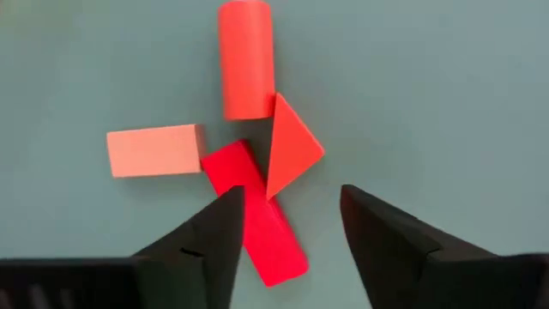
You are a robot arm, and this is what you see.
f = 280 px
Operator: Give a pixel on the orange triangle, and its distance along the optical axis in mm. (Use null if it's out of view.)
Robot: x=287, y=147, 153 mm
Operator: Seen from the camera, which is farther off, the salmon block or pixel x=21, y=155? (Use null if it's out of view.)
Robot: My answer is pixel x=21, y=155.
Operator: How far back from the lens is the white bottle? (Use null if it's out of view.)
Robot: null
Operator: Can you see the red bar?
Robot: Yes.
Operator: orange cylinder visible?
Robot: Yes.
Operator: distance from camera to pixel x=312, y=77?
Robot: Roughly 172 mm from the viewpoint.
